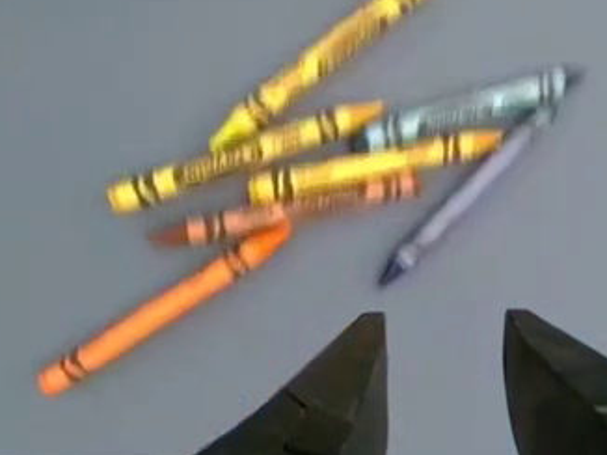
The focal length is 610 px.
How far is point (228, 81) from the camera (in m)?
0.193
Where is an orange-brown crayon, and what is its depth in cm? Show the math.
Position in the image: (177, 301)
Endpoints: (41, 390), (290, 226)
Size in the image = sqrt((290 - 41)^2 + (390 - 226)^2) = 298 px
Physical size: about 9.4 cm
Depth = focal length * physical size / size in the image = 610 * 9.4 / 298 = 19.2 cm
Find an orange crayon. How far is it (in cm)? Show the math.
Position in the image: (211, 228)
Endpoints: (152, 240), (418, 184)
Size in the image = sqrt((418 - 152)^2 + (240 - 184)^2) = 272 px
Physical size: about 9.1 cm
Depth = focal length * physical size / size in the image = 610 * 9.1 / 272 = 20.4 cm
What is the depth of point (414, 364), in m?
0.234
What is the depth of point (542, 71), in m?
0.225
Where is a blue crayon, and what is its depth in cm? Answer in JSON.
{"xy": [496, 105], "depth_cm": 21.8}
